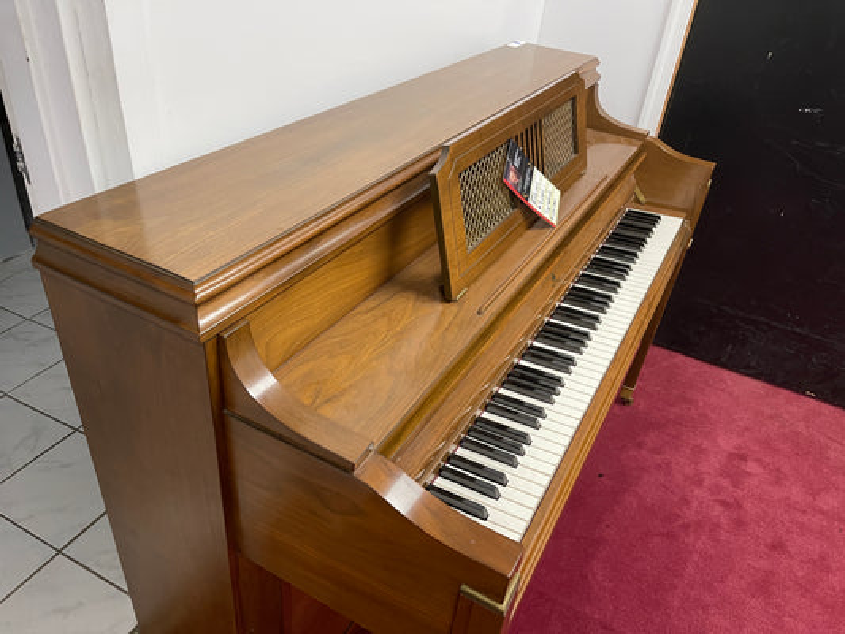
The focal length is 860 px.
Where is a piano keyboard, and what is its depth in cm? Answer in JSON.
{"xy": [552, 381], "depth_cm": 170.4}
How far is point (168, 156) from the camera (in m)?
1.530
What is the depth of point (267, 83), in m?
1.661
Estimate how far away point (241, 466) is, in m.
1.315
